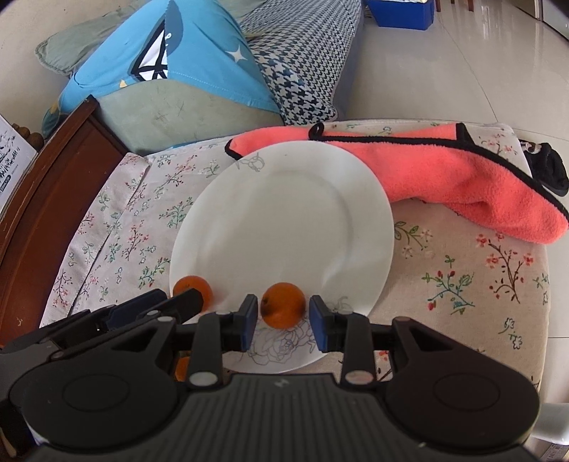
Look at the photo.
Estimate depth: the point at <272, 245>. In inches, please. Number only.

8.7

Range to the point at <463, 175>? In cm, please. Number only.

15.6

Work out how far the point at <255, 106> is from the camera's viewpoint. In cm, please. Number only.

32.5

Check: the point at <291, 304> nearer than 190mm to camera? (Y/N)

Y

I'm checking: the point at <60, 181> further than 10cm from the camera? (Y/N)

Y

